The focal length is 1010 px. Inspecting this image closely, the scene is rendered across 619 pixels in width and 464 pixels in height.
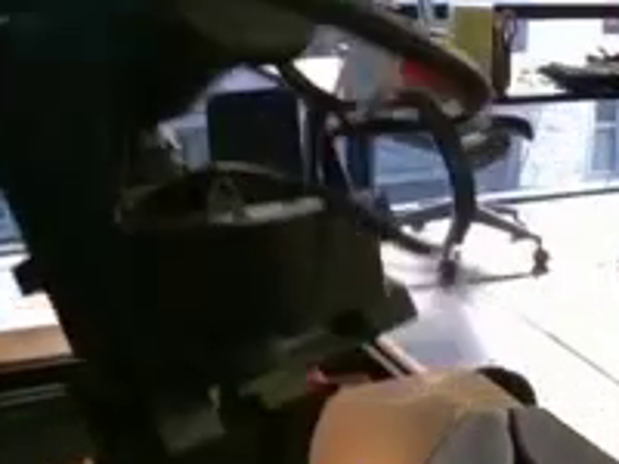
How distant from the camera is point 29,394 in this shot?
692 millimetres

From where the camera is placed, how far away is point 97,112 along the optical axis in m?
0.295

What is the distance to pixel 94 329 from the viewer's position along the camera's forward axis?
30.3cm

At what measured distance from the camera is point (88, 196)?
29.9cm

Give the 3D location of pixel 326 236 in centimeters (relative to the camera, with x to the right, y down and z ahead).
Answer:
(0.6, 0.2, 29.5)

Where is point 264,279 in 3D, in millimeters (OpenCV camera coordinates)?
(-12, 14, 294)

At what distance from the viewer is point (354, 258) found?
0.316 m

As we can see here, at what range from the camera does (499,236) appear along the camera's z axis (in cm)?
383.4

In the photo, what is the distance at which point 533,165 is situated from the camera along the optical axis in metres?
4.162

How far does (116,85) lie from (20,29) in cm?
3.5

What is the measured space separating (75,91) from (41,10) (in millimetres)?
23

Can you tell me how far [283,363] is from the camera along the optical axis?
31.6 centimetres

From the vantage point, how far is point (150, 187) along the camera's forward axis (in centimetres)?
30.4

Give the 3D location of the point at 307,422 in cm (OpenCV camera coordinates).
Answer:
(0.1, 6.2, 32.8)
